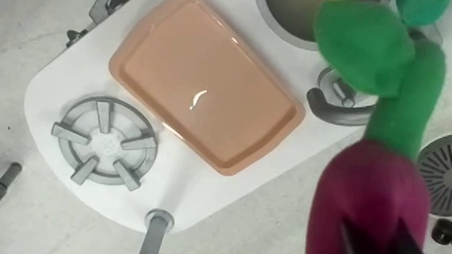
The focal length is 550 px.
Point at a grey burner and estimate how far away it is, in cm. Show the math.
Pixel: (105, 133)
Edges: (53, 136), (156, 147)
Apparent size = sqrt((156 - 53)^2 + (147 - 136)^2) = 104 px
True size: about 13.5 cm
Depth = focal length * true size / apparent size = 550 * 13.5 / 104 = 71.4 cm
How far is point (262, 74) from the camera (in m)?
0.688
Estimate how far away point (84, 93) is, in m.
0.711
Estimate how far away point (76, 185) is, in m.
0.791
